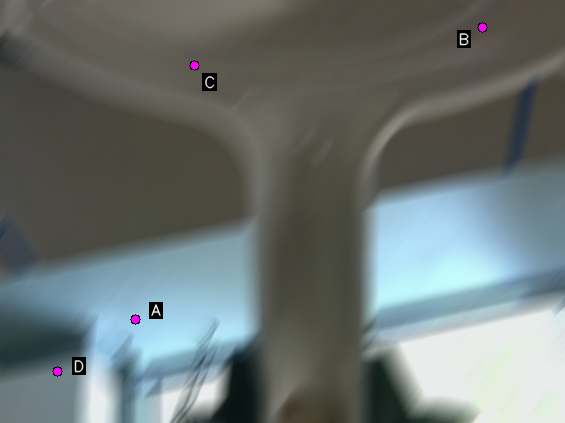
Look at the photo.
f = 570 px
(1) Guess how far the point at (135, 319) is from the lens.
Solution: Approximately 73.1 in.
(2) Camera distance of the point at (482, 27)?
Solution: The point at (482, 27) sits about 7.5 in away.
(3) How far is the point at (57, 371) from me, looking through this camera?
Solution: That's 67.7 in.
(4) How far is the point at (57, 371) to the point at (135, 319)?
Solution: Straight line: 11.2 in.
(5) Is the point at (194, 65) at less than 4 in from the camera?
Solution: no
